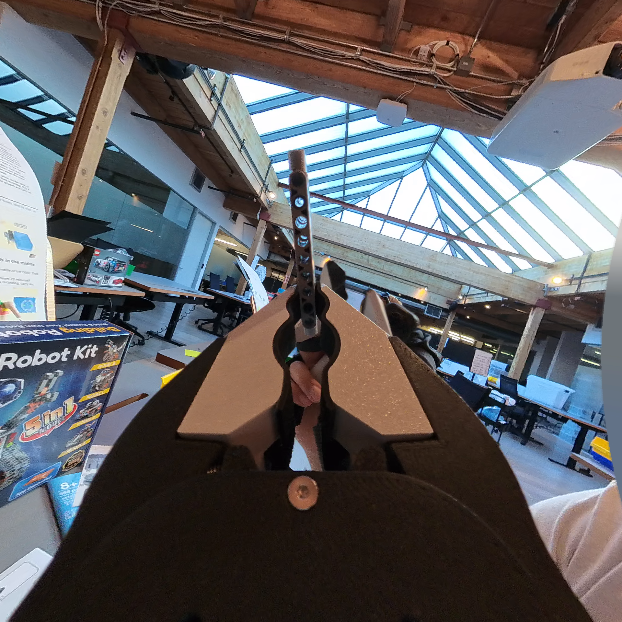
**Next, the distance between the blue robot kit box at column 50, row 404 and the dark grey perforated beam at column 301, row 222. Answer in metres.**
0.413m.

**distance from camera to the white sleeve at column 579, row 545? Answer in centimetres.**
24.7cm.

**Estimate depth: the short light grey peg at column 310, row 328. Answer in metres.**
0.133m.

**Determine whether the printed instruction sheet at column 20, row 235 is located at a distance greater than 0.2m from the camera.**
Yes.

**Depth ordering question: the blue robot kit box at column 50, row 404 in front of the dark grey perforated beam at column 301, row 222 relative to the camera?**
No.

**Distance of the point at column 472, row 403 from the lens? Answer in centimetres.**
111.4cm.

